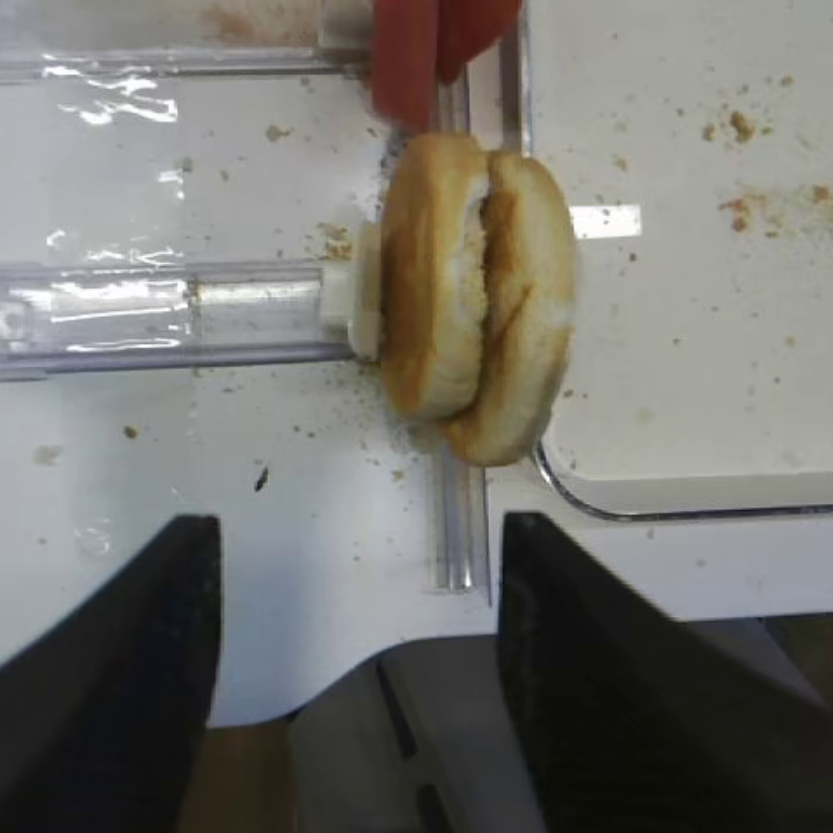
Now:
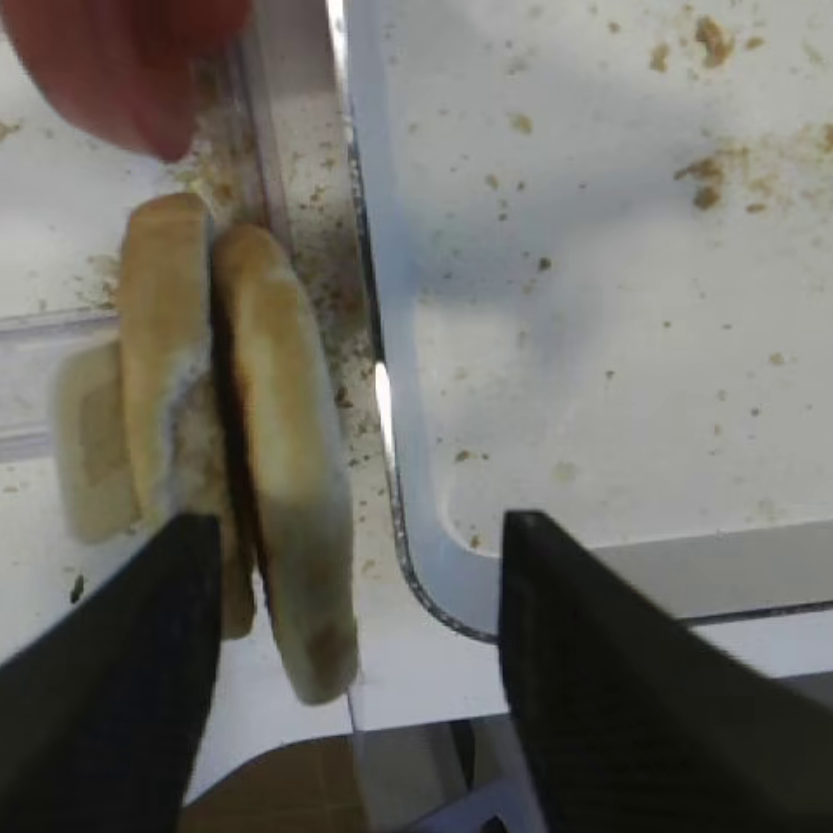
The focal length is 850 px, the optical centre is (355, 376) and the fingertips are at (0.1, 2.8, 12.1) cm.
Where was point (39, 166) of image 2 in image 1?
[297, 159]
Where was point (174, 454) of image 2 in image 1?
[465, 237]
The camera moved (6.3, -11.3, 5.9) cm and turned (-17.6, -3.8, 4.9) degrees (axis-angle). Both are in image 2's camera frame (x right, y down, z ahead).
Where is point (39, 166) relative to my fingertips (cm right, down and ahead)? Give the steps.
In image 1: (297, 159)
Lens distortion: small
Without the rotation = (297, 159) rotated by (17.6, 3.8, -4.9) degrees = (317, -147)
Disparity in y = -147 − 166 = -313 px
Pixels from centre = -147 − 376 = -523 px
Depth = (focal length × move down − pixels from centre × move ahead) / disparity = (850 × (-11.3) − (-523) × 5.9) / (-313) = (-9605 − (-3085.7)) / (-313) = -6519.3 / (-313) = 20.8 cm
Right of the camera = (x − centre x) × depth / focal length = (39 − 355) × 20.8 / 850 = -7.7 cm
Down from the camera = (y − centre y) × depth / focal length = (166 − 376) × 20.8 / 850 = -5.1 cm
Offset = (right, down, depth) − fingertips = (-7.7, -5.1, 20.8) − (0.1, 2.8, 12.1) = (-7.8, -7.9, 8.7) cm
If I closed now, would that point be between the fingertips? no
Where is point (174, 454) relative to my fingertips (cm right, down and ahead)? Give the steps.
In image 1: (465, 237)
Lens distortion: small
Without the rotation = (465, 237) rotated by (17.6, 3.8, -4.9) degrees = (513, -71)
Disparity in y = -71 − 454 = -525 px
Pixels from centre = -71 − 376 = -447 px
Depth = (focal length × move down − pixels from centre × move ahead) / disparity = (850 × (-11.3) − (-447) × 5.9) / (-525) = (-9605 − (-2637.3)) / (-525) = -6967.7 / (-525) = 13.3 cm
Right of the camera = (x − centre x) × depth / focal length = (174 − 355) × 13.3 / 850 = -2.8 cm
Down from the camera = (y − centre y) × depth / focal length = (454 − 376) × 13.3 / 850 = 1.2 cm
Offset = (right, down, depth) − fingertips = (-2.8, 1.2, 13.3) − (0.1, 2.8, 12.1) = (-2.9, -1.6, 1.2) cm
If I closed now, would that point be between the fingertips? no
